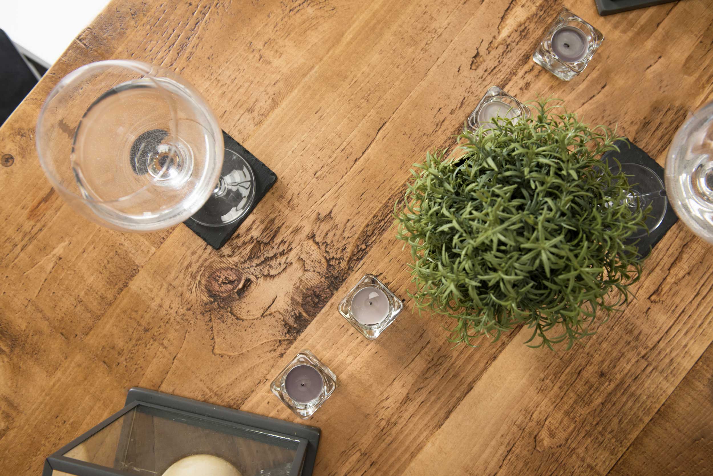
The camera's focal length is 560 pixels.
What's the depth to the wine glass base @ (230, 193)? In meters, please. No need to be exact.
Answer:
0.54 m.
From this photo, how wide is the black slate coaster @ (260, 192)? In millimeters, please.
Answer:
94 mm, roughly.
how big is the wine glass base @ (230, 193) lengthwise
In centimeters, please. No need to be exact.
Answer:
That's around 7 cm.
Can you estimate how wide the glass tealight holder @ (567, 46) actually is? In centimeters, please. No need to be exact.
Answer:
About 6 cm.
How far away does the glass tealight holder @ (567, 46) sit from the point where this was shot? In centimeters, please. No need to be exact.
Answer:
Approximately 52 cm.
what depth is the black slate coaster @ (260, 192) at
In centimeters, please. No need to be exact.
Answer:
It's about 54 cm away.
